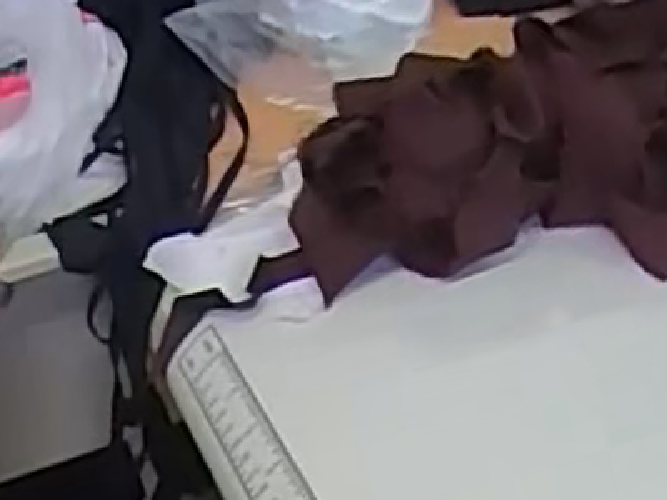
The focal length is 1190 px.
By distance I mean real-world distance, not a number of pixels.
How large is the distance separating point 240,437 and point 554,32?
0.299 m

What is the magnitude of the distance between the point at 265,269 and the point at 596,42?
0.218 m

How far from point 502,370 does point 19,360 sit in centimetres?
24.7

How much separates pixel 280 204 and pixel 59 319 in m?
0.132

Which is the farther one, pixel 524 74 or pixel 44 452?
pixel 44 452

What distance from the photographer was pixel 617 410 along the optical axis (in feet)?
1.841

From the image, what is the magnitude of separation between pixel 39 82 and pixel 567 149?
0.299 metres

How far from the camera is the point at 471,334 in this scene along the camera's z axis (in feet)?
1.775

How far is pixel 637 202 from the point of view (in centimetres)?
55.0

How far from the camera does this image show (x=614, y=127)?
22.14 inches

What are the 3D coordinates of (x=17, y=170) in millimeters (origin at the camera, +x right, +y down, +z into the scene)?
(-170, -42, 636)

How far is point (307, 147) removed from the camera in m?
0.574

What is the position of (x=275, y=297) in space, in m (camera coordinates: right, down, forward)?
(-0.027, 0.022, 0.552)

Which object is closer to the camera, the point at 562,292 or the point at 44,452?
the point at 562,292

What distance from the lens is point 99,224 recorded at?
23.82 inches

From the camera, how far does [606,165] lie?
0.564 metres

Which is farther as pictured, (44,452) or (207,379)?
(44,452)

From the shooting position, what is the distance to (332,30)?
2.380 feet

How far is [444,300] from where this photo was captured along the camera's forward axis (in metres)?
0.549

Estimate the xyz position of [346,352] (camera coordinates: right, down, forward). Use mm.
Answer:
(6, 47, 543)

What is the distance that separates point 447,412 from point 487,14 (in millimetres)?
296
